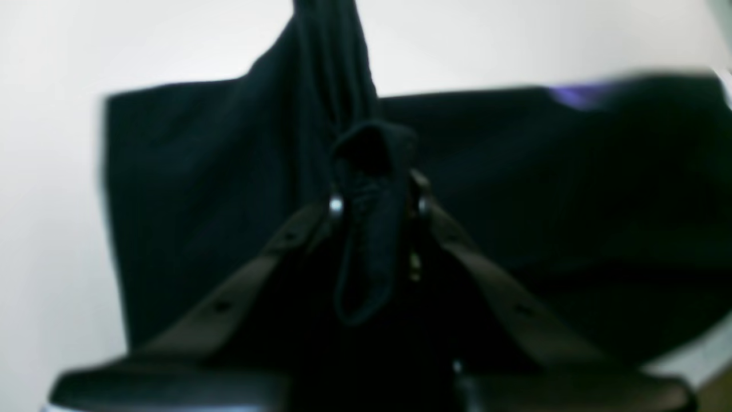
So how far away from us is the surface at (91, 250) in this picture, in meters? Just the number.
0.188

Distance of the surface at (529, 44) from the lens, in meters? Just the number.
0.265

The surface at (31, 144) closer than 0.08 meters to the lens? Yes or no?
No.

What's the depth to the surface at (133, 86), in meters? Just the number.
0.213

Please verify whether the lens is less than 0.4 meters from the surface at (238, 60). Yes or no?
Yes.

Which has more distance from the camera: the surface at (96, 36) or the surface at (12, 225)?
surface at (96, 36)

